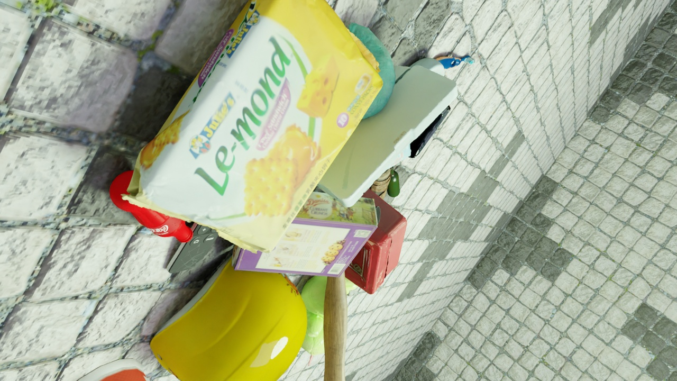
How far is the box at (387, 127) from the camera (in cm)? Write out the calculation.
Opposite edges: (434, 71), (343, 204)
True size ≈ 19.2 cm
Size in the image = √((434 − 343)² + (204 − 71)²) = 161 px
Focal length ≈ 490 px
Distance = focal length × true size / size in the image = 490 × 19.2 / 161 = 58.4 cm
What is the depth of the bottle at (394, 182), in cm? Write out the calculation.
Opposite edges: (392, 168), (392, 197)
True size ≈ 5.4 cm
Size in the image = 197 − 168 = 29 px
Distance = focal length × true size / size in the image = 490 × 5.4 / 29 = 91.2 cm
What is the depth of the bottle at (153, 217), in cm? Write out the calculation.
Opposite edges: (118, 175), (187, 242)
True size ≈ 9.4 cm
Size in the image = √((187 − 118)² + (242 − 175)²) = 96 px
Distance = focal length × true size / size in the image = 490 × 9.4 / 96 = 48.0 cm
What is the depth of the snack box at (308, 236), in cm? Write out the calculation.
Opposite edges: (234, 269), (373, 200)
True size ≈ 19.0 cm
Size in the image = √((373 − 234)² + (269 − 200)²) = 155 px
Distance = focal length × true size / size in the image = 490 × 19.0 / 155 = 60.1 cm
